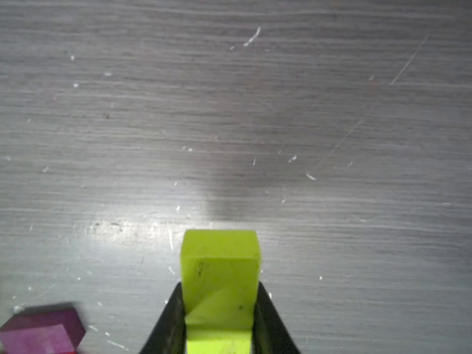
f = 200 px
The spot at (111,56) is 0 mm above the table.
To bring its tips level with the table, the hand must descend 50 mm.
